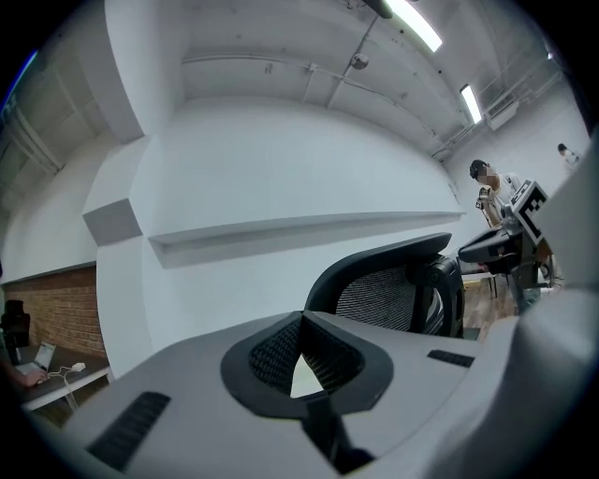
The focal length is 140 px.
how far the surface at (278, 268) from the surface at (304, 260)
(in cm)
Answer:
18.1
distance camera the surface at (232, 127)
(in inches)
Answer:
36.5
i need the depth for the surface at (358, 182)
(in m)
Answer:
1.113
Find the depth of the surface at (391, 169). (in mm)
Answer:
1393
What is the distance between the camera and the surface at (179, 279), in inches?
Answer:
26.1
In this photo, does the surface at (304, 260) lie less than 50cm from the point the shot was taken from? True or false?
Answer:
False
